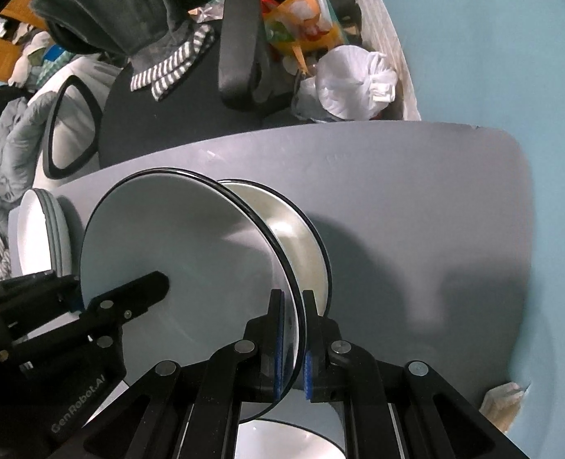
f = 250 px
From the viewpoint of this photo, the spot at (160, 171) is 9.0 centimetres away.
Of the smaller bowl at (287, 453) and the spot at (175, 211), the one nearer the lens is the spot at (175, 211).
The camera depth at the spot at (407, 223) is 16.6 centimetres.
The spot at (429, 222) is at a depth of 16.2 centimetres.
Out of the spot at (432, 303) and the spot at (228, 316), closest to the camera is the spot at (228, 316).
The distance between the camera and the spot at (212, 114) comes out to 44.6 centimetres.
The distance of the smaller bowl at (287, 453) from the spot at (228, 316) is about 18.4 centimetres.
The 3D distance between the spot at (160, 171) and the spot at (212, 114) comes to 42.0 centimetres.
